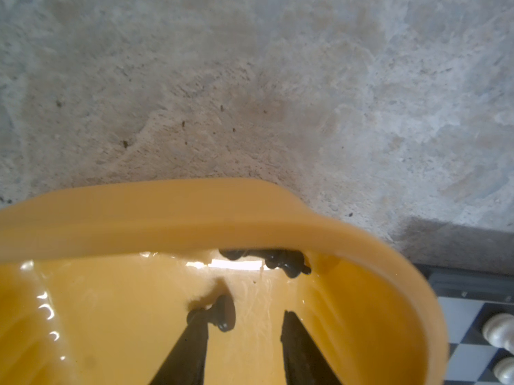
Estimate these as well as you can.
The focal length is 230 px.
Of the two sideways gaps around the chessboard at column 475, row 295, is the gap to the left border the larger one?
=> yes
To look directly at the chessboard at column 475, row 295, should a person facing the camera head-on turn right or left?
=> left
